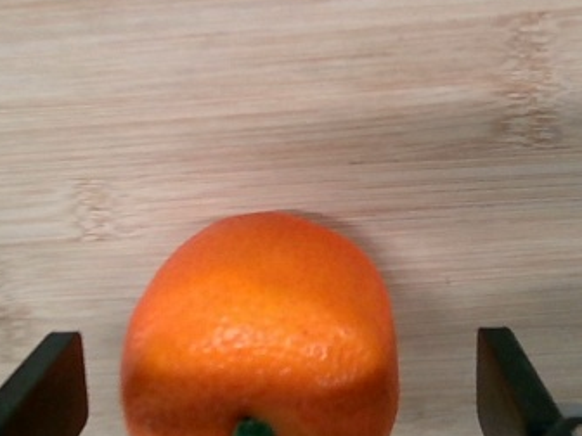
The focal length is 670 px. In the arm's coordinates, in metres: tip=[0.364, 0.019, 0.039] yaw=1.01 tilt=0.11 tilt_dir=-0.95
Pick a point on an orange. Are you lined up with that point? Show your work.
Orange: at (260, 359)
Spot straight below the gripper: (283, 373)
Gap right in the picture ≈ -0.002 m
Gap up in the picture ≈ 0.016 m
Picture right, in the arm's axes = (cos(yaw), sin(yaw)) = (cos(1.01), sin(1.01)) = (0.532, 0.847)
Picture up, in the arm's axes = (-sin(yaw), cos(yaw)) = (-0.847, 0.532)
Move = gap right × picture right + gap up × picture up = -0.002 × (0.532, 0.847) + 0.016 × (-0.847, 0.532) = (-0.015, 0.007) m
Goal = tip + move = (0.364, 0.019) + (-0.015, 0.007) = (0.349, 0.026) m
Distance to move = √((-0.015)² + 0.007²) = 0.017 m
Lined up (within 0.02 m)? 0.017 < 0.02, so yes
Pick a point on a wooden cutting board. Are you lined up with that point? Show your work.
Wooden cutting board: at (477, 73)
Spot straight below the gripper: (283, 373)
Gap right in the picture ≈ 0.051 m
Gap up in the picture ≈ 0.070 m
Picture right, in the arm's axes = (cos(yaw), sin(yaw)) = (cos(1.01), sin(1.01)) = (0.532, 0.847)
Picture up, in the arm's axes = (-sin(yaw), cos(yaw)) = (-0.847, 0.532)
Move = gap right × picture right + gap up × picture up = 0.051 × (0.532, 0.847) + 0.070 × (-0.847, 0.532) = (-0.032, 0.080) m
Goal = tip + move = (0.364, 0.019) + (-0.032, 0.080) = (0.332, 0.099) m
Distance to move = √((-0.032)² + 0.080²) = 0.086 m
Lined up (within 0.02 m)? 0.086 ≥ 0.02, so no
